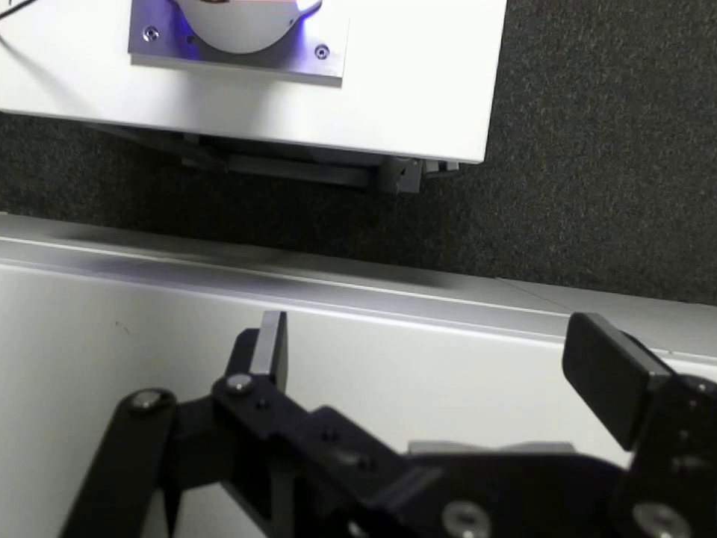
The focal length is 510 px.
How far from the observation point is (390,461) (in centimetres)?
8.4

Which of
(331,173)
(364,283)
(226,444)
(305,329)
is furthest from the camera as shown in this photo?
(331,173)

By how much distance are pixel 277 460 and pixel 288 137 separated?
551 millimetres

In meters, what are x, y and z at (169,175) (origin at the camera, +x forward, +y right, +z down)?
(1.363, -0.517, -0.254)

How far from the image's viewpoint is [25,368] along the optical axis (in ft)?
1.561

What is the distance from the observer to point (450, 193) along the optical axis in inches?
53.83

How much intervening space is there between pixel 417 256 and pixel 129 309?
98.6 cm

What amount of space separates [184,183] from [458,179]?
0.736 metres

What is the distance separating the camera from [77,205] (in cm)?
137.4

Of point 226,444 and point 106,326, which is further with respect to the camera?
point 106,326

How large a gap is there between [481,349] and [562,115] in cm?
107.9

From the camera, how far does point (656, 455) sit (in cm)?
8.8

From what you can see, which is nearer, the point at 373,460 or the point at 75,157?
the point at 373,460

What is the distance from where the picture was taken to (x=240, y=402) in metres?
0.107

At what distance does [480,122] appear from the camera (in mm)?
605

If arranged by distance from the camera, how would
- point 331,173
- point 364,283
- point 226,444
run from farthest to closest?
point 331,173, point 364,283, point 226,444

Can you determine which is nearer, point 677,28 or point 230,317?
point 230,317

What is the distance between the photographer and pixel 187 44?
58.5 centimetres

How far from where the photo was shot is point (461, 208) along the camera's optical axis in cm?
137.1

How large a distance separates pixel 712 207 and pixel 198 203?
4.393 feet

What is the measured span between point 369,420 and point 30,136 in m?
1.371

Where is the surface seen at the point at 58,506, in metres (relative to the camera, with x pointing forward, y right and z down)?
(0.488, -0.297, 0.235)

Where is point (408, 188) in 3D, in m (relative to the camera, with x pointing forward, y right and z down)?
(1.279, 0.122, -0.200)
